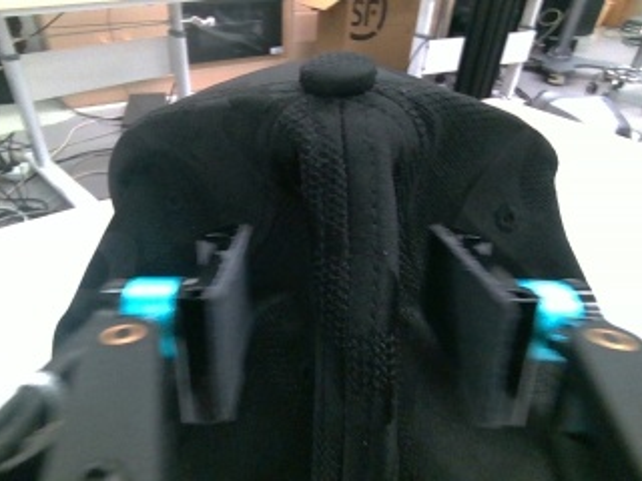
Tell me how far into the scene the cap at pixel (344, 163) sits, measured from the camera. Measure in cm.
Somewhere near 8 cm.

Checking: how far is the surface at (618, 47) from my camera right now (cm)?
The depth is 345 cm.

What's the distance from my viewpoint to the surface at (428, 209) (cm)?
Roughly 10 cm.

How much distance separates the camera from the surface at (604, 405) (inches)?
2 in or so.

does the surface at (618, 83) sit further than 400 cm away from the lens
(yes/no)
no

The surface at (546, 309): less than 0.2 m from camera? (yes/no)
yes

